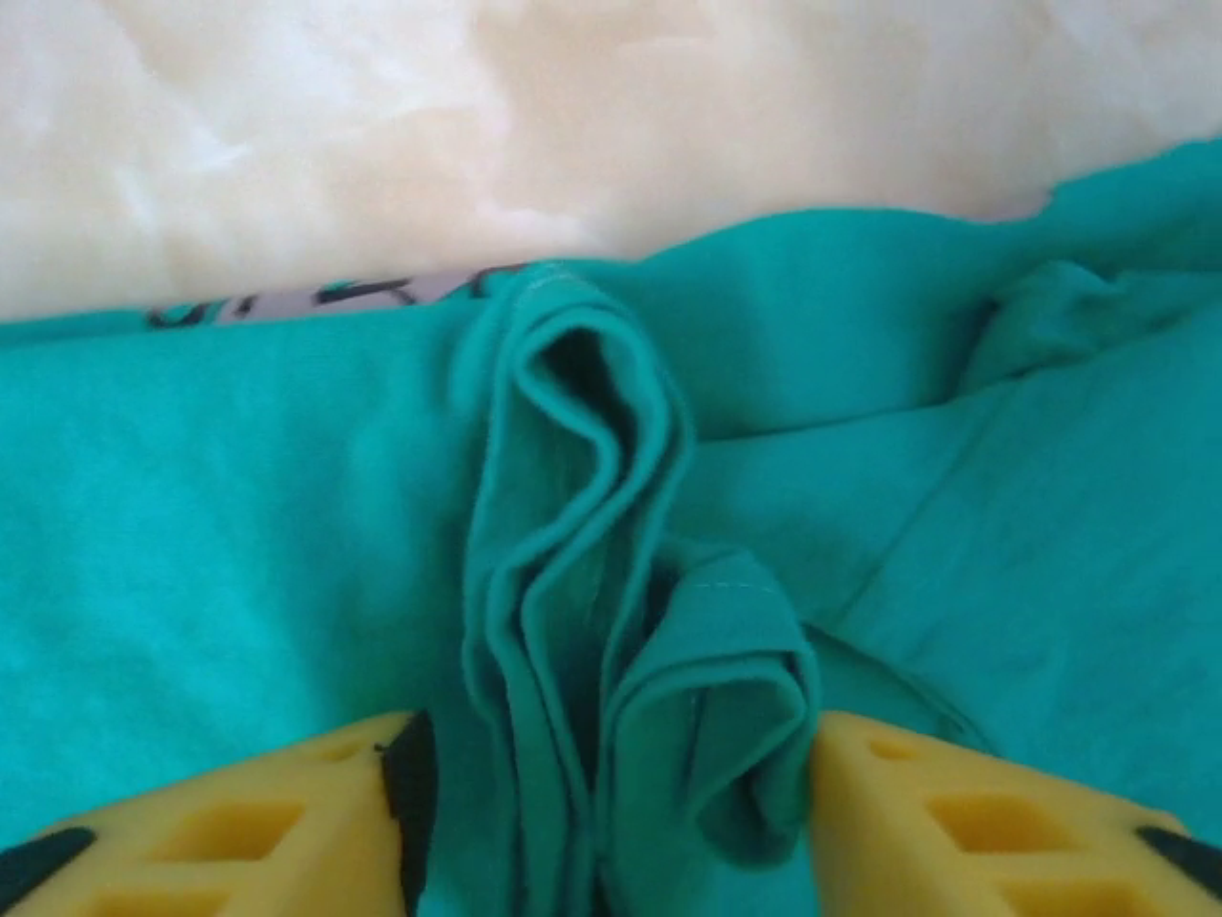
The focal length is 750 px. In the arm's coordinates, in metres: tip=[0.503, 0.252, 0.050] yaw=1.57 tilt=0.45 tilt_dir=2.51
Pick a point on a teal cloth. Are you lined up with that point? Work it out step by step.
Teal cloth: at (875, 463)
Where the gripper would land: (616, 750)
Gap right in the image ~ 0.044 m
Gap up in the image ~ 0.034 m
Image right, in the arm's axes = (cos(yaw), sin(yaw)) = (cos(1.57), sin(1.57)) = (0.001, 1.000)
Image up, in the arm's axes = (-sin(yaw), cos(yaw)) = (-1.000, 0.001)
Move = gap right * image right + gap up * image up = 0.044 * (0.001, 1.000) + 0.034 * (-1.000, 0.001) = (-0.034, 0.044) m
Target = tip + move = (0.503, 0.252) + (-0.034, 0.044) = (0.469, 0.296) m
Distance to move = sqrt((-0.034)**2 + 0.044**2) = 0.056 m
Lined up (within 0.02 m)? 0.056 >= 0.02, so no
